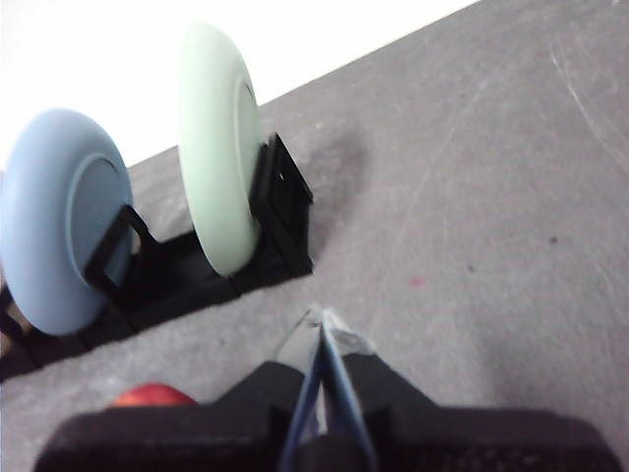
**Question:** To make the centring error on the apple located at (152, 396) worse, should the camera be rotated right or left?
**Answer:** Right.

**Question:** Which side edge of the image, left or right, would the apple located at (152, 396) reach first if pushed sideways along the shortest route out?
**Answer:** Left.

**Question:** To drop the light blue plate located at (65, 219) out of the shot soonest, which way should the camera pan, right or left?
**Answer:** Right.

